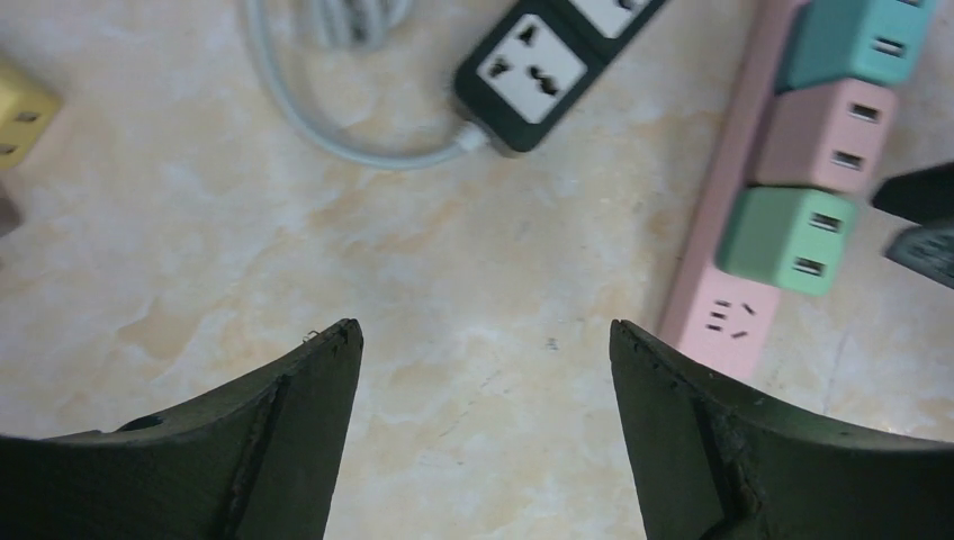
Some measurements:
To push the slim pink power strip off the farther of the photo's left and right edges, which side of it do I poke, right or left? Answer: Right
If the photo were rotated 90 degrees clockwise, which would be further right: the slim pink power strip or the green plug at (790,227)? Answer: The green plug
